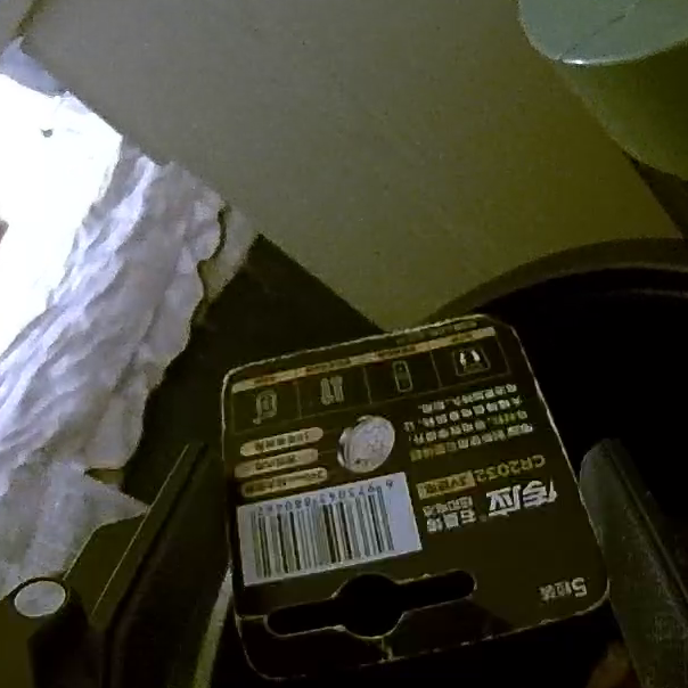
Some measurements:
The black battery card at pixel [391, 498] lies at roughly 11.1 centimeters from the camera.
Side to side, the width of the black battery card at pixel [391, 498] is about 5.7 centimeters.
